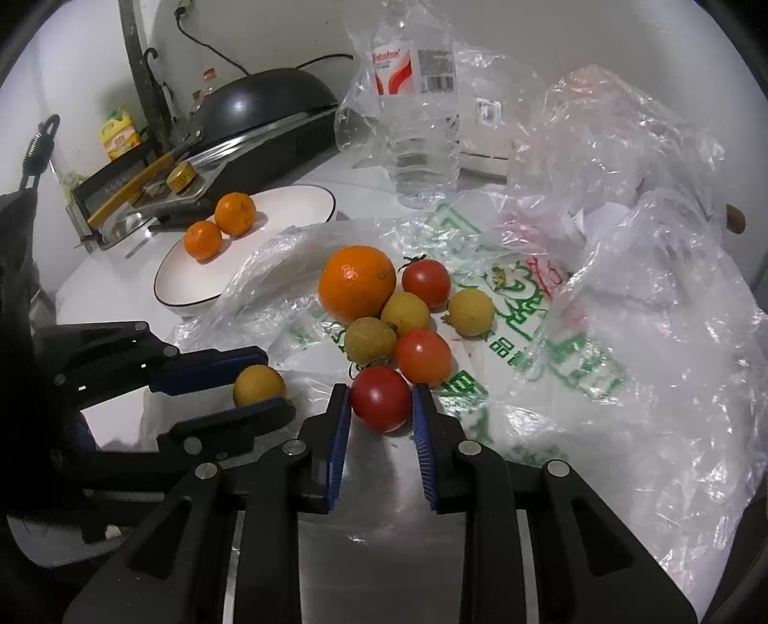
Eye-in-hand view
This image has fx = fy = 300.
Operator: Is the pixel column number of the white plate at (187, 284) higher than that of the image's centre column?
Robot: No
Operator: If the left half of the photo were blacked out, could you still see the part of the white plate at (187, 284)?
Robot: No
